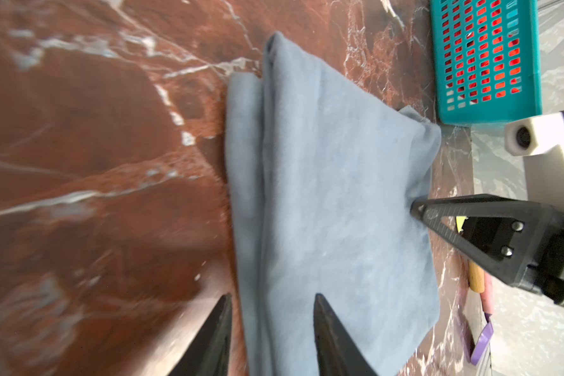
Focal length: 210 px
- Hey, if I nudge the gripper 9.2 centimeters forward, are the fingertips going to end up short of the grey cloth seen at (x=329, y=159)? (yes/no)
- No.
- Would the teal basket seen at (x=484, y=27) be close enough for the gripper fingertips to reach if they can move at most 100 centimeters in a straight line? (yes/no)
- Yes.
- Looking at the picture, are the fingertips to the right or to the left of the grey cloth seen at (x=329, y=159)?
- Left.
